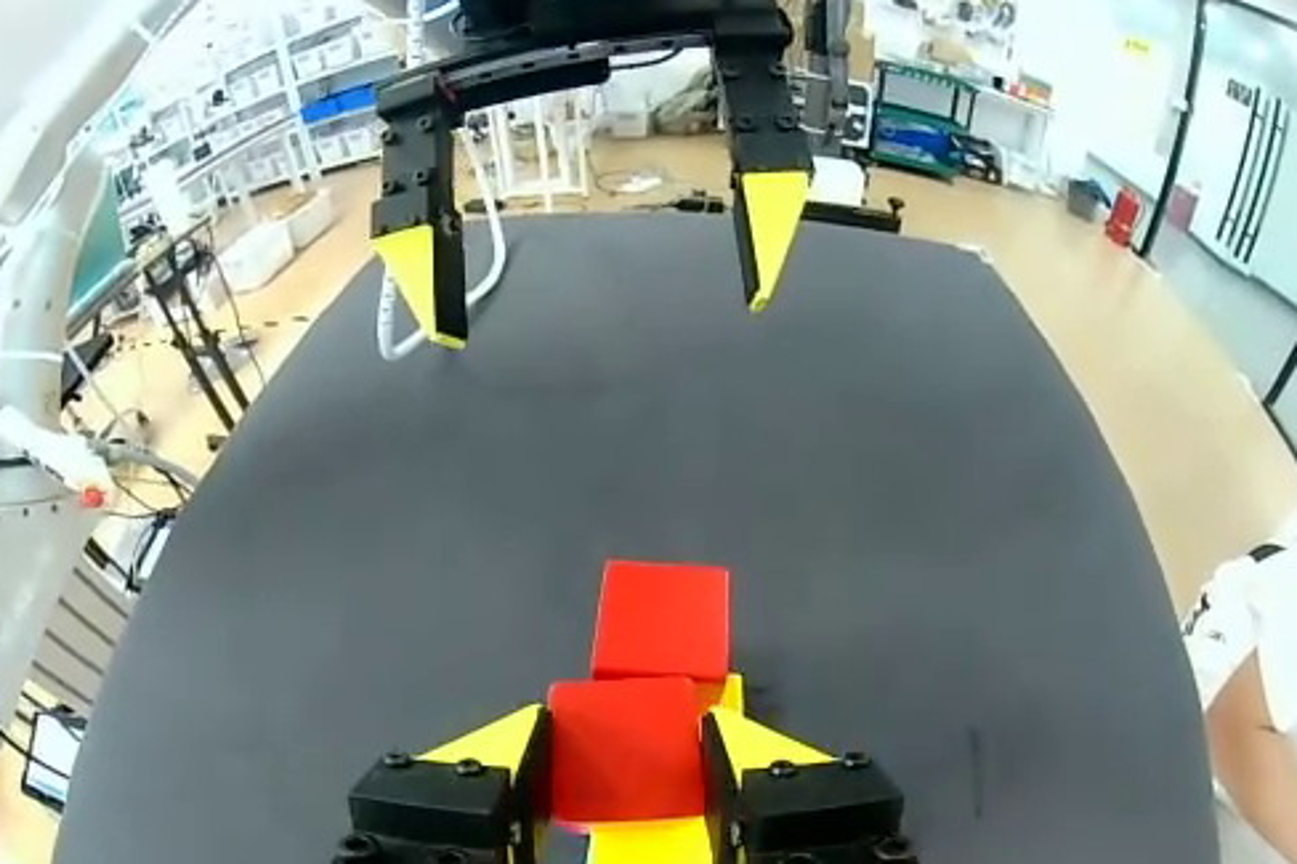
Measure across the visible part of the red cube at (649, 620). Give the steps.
Physical span ~ 2.9 cm
Edges: (599, 620), (729, 620)
Apparent span = 729 - 599 = 130 px
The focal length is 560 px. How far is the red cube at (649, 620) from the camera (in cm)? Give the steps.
Distance = focal length * physical span / apparent span = 560 * 2.9 / 130 = 12.5 cm
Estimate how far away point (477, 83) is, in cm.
14.2
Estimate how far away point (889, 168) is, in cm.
293.0
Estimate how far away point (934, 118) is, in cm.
279.9
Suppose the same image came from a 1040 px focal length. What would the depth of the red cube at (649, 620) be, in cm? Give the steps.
Distance = focal length * physical span / apparent span = 1040 * 2.9 / 130 = 23.2 cm
